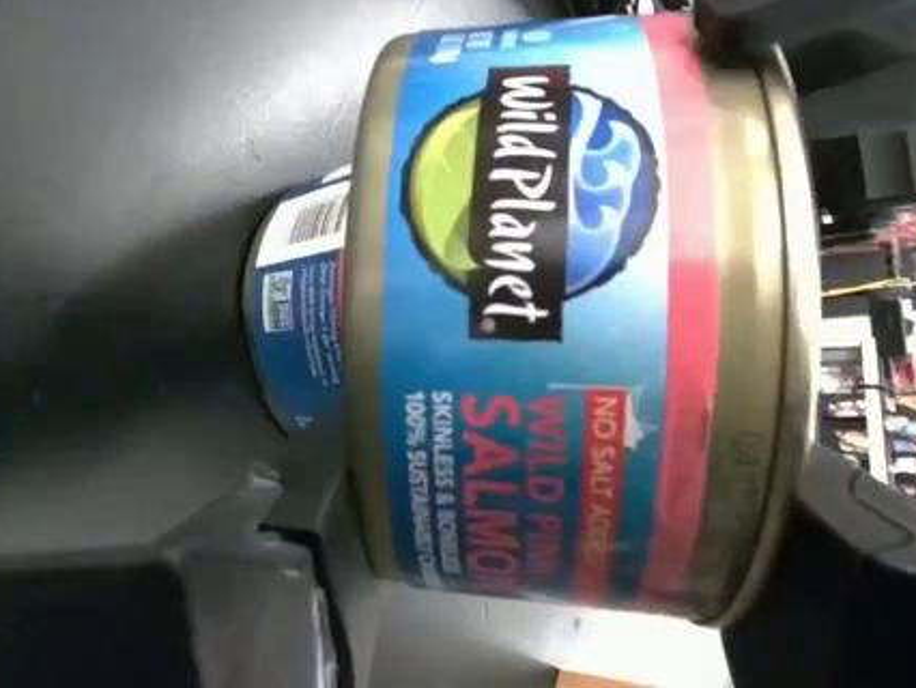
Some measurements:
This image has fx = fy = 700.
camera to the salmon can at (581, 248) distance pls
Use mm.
From where the picture was taken, the salmon can at (581, 248) is about 66 millimetres away.

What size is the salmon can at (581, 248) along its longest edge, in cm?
The physical length of the salmon can at (581, 248) comes to roughly 6.5 centimetres.

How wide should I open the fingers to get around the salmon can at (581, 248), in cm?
The salmon can at (581, 248) is roughly 4.4 centimetres across.

